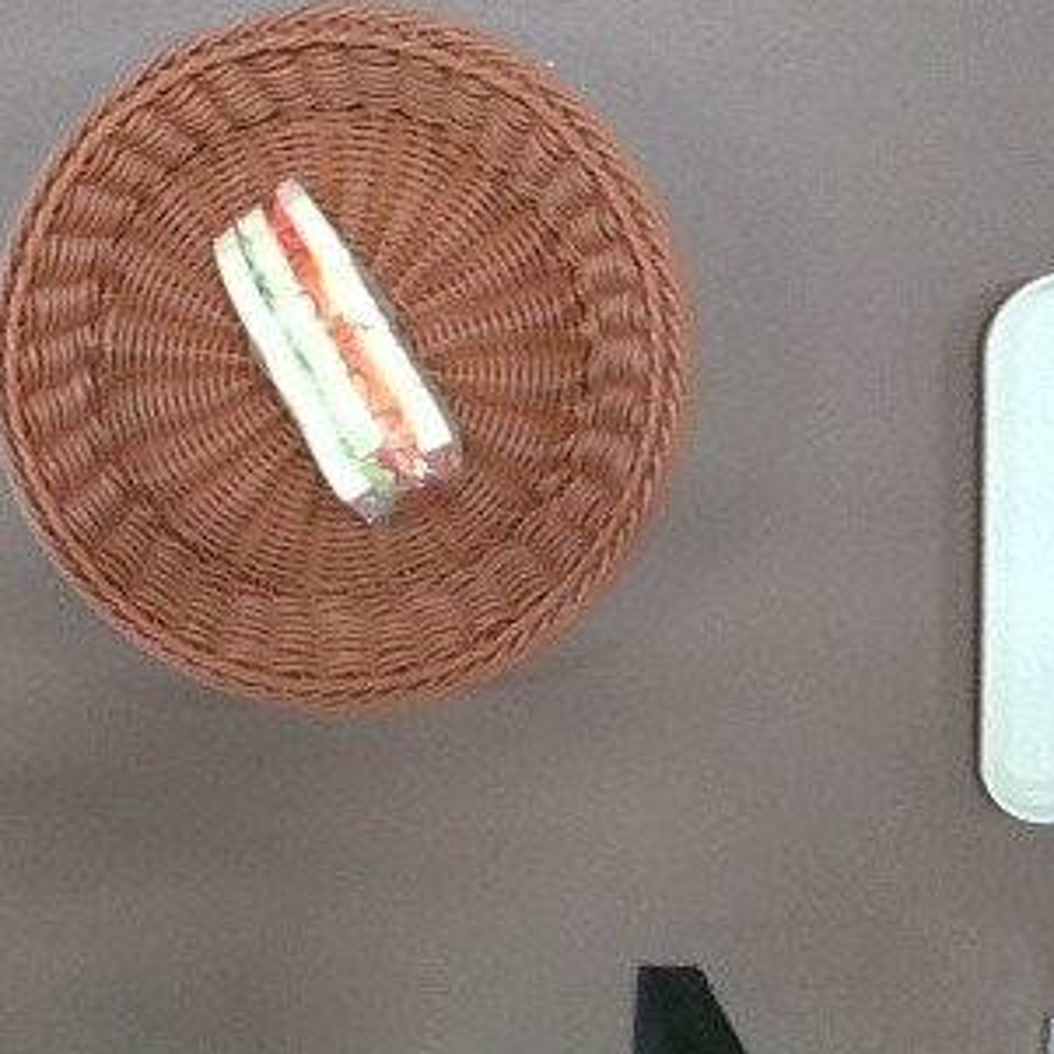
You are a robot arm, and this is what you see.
Determine whether the sandwich is narrower than 2.3 centimetres. Answer in JSON.
=> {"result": false}
Which sits closer to the camera, the sandwich or the basket, in this frame? Answer in JSON.
=> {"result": "sandwich"}
